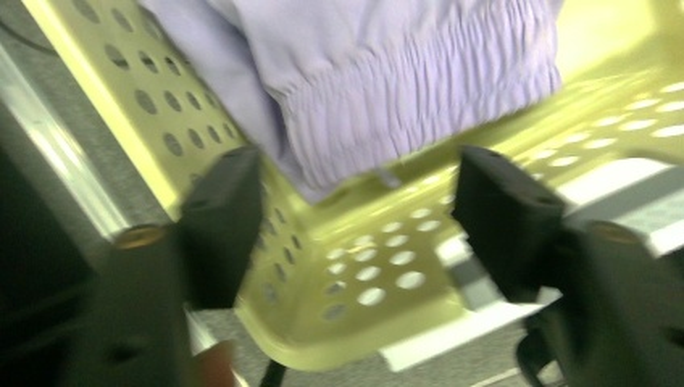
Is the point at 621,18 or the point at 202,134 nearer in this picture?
the point at 202,134

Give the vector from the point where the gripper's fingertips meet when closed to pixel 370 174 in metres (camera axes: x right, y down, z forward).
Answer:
(0.010, -0.005, 0.072)

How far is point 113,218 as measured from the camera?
0.95 meters

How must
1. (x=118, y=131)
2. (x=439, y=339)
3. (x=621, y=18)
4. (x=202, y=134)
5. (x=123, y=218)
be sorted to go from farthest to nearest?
(x=123, y=218) → (x=439, y=339) → (x=621, y=18) → (x=202, y=134) → (x=118, y=131)

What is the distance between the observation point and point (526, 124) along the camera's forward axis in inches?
6.70

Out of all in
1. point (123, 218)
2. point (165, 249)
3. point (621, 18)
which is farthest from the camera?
point (123, 218)

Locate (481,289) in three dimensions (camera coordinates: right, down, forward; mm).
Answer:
(43, 30, 108)

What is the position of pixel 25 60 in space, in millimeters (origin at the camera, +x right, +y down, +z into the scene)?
(-793, -334, 870)

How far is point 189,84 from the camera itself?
0.14 meters

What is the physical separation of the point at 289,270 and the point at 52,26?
113 millimetres

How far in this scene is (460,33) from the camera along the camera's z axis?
0.12 m

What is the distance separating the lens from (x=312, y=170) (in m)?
0.15

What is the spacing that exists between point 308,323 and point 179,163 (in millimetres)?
74

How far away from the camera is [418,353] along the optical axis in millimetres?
213

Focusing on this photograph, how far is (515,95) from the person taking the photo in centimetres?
13.4

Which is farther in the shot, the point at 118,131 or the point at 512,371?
the point at 512,371

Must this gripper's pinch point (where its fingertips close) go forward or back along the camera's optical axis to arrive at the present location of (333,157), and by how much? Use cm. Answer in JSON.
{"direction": "forward", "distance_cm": 3.5}

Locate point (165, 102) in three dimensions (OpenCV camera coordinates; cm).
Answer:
(-6.2, -3.2, 12.3)

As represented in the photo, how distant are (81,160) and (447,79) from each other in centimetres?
107.8

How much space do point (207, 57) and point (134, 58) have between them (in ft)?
0.08

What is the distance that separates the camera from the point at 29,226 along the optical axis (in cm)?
92.1

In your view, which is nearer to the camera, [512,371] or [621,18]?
[621,18]

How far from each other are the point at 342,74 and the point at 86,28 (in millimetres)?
78

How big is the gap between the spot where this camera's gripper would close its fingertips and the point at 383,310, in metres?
0.05

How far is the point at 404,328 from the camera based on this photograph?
113 mm

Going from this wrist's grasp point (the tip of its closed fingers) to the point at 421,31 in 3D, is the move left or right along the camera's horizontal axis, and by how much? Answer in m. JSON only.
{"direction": "right", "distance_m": 0.023}

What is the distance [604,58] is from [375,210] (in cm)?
13.0
